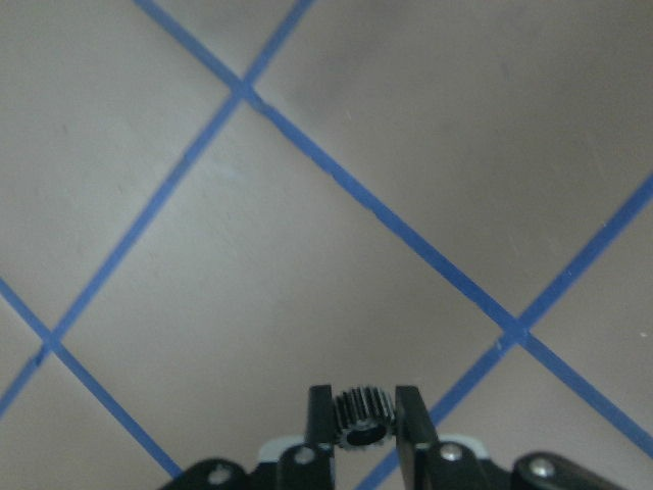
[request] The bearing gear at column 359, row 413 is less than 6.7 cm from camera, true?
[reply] no
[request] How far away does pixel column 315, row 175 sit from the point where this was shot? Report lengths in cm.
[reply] 31.9 cm
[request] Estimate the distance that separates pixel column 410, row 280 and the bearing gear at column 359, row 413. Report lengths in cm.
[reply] 16.5 cm
